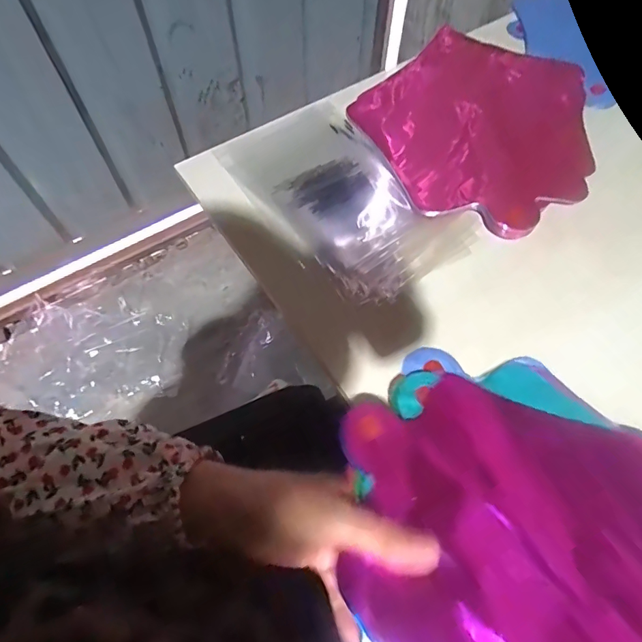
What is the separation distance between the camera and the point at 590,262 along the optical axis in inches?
14.98

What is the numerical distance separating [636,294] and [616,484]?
0.562ft

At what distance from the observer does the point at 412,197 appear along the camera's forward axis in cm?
40.3

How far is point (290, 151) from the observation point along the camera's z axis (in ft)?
1.417

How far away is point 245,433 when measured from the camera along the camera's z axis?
0.445m

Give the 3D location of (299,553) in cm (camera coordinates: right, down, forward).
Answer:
(-1.3, 13.6, 25.5)

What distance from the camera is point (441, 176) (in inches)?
16.01

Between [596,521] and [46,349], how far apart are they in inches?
49.60

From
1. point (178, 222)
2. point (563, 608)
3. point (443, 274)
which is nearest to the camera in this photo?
point (563, 608)

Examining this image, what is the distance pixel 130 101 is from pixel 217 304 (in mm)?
597

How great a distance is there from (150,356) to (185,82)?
752mm

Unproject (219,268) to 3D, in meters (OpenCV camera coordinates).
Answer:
(-0.322, -0.168, 1.388)

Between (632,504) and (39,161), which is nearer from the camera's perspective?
(632,504)

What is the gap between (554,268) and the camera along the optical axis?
377 millimetres

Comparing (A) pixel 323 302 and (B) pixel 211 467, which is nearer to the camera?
(B) pixel 211 467

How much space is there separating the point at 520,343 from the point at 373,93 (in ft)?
1.066

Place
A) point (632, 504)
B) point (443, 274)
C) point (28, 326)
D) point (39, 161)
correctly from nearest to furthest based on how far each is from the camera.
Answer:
point (632, 504) → point (443, 274) → point (39, 161) → point (28, 326)

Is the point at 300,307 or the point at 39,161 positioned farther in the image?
the point at 39,161

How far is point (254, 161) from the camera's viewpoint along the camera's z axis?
426 mm

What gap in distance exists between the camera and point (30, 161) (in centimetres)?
106.5

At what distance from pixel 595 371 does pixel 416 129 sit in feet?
0.917

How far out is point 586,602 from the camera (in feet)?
0.829

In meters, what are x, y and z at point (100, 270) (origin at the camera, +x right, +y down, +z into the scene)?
(-0.679, -0.154, 1.343)
